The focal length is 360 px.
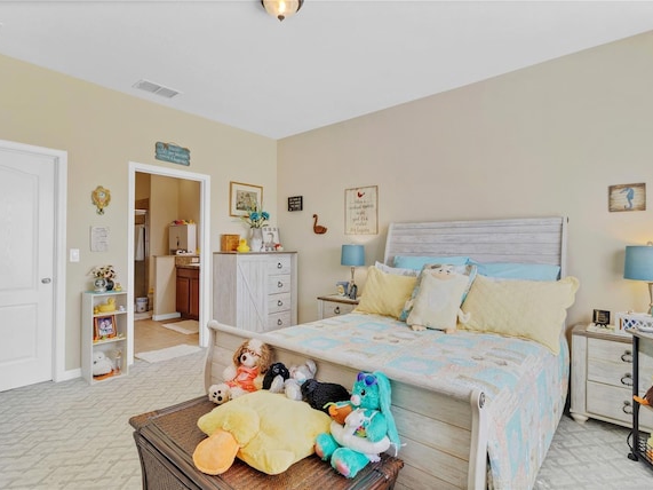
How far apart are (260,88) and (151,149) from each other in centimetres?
141

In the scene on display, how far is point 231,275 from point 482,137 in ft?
10.0

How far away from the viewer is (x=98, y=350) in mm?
3388

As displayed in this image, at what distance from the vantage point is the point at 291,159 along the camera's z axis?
503 centimetres

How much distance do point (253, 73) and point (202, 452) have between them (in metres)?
3.05

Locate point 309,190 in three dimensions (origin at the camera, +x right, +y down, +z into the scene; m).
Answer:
(-0.23, -0.73, 4.77)

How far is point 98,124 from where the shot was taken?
3.50 meters

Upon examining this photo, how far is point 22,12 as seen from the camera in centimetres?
241

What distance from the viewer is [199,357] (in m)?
3.98

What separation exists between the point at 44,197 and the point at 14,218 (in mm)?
286

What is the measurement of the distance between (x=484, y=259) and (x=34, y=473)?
3436mm

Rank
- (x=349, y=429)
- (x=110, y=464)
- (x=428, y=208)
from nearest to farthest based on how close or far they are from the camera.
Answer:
(x=349, y=429) → (x=110, y=464) → (x=428, y=208)

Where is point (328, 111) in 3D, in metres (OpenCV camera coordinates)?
(0.03, -1.55, 4.14)

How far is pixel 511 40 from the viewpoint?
270cm

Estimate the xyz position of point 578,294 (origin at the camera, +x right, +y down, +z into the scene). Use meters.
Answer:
(2.01, 0.40, 2.86)

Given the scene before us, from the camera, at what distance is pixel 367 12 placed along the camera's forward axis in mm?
2380

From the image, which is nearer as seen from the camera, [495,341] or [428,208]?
[495,341]

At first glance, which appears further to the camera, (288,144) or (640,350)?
(288,144)

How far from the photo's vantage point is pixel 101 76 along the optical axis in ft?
10.8

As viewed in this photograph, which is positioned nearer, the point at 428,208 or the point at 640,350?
the point at 640,350

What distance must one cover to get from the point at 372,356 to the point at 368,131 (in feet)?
9.72

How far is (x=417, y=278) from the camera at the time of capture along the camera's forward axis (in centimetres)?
291

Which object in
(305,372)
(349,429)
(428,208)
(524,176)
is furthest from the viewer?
(428,208)
